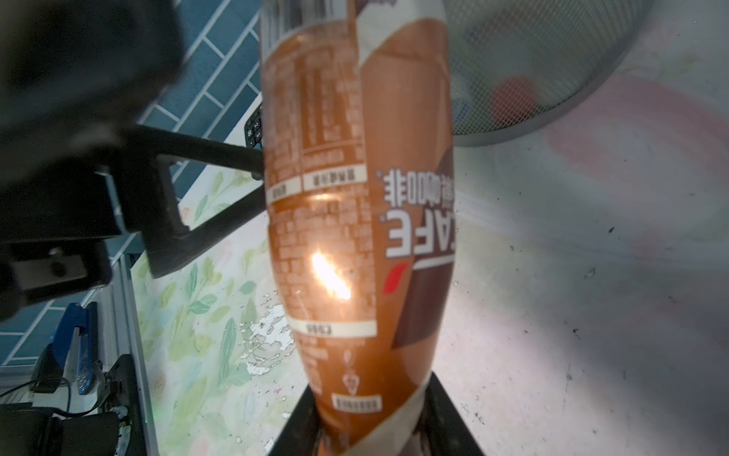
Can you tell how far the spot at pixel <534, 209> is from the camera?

19.3 cm, roughly.

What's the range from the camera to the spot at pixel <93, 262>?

11.0 cm or so.

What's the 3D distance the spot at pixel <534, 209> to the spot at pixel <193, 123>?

~53.6 cm

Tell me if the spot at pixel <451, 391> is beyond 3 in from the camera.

Yep

